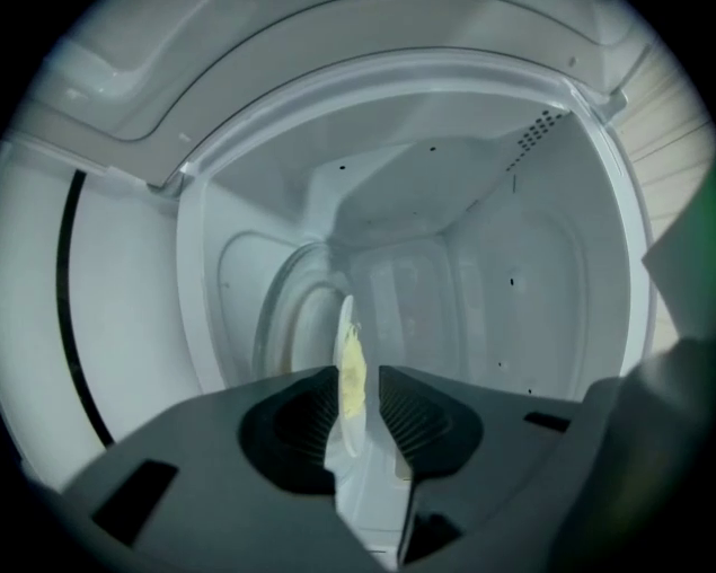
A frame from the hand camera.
Along the camera's viewing axis, the spot at 465,230 is 18.0 cm out.
Along the camera's viewing axis, the spot at 440,245 is 22.8 cm out.
Along the camera's viewing axis, the spot at 436,232 is 21.9 cm out.
Along the camera's viewing axis, the spot at 443,271 is 23.3 cm out.
Along the camera's viewing axis, the spot at 487,294 is 16.6 cm out.
Along the camera's viewing axis, the spot at 439,239 is 22.7 cm out.
